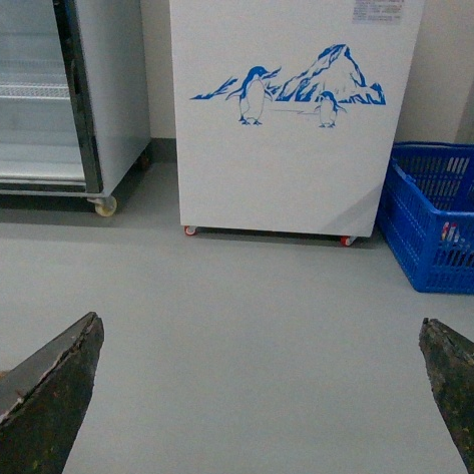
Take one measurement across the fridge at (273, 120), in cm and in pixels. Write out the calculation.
Actual size ≈ 49.4 cm
Edge pixels: (176, 120), (397, 120)
Size in the image = 397 − 176 = 221 px
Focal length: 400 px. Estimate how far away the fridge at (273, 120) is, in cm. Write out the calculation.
Depth = focal length × actual size ÷ size in the image = 400 × 49.4 ÷ 221 = 89.4 cm
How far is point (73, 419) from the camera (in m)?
0.085
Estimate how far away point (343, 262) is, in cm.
100.3
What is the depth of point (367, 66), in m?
0.822
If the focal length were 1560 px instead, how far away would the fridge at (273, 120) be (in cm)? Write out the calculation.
Depth = focal length × actual size ÷ size in the image = 1560 × 49.4 ÷ 221 = 348.7 cm
